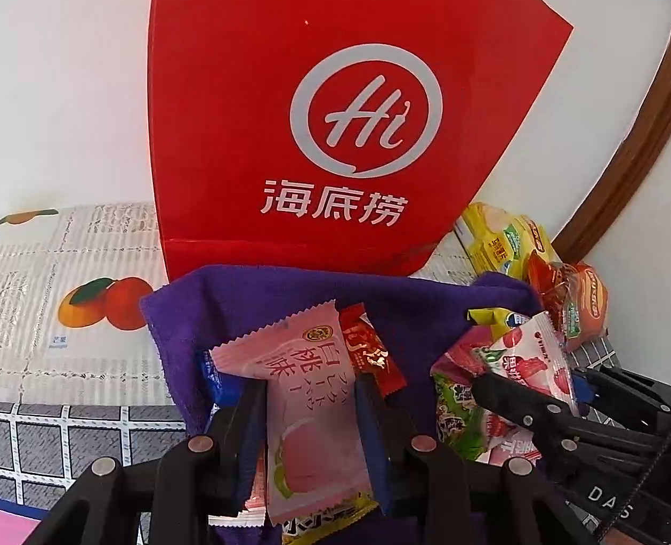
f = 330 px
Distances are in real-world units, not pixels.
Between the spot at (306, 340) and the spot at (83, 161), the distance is 27.6 cm.
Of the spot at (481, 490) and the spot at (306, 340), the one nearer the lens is the spot at (481, 490).
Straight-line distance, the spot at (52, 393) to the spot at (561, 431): 28.2 cm.
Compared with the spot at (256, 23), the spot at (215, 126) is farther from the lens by 3.8 cm.
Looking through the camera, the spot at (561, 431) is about 9.8 cm away.
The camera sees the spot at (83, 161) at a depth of 22.3 cm.
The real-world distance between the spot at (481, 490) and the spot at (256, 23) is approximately 17.9 cm.
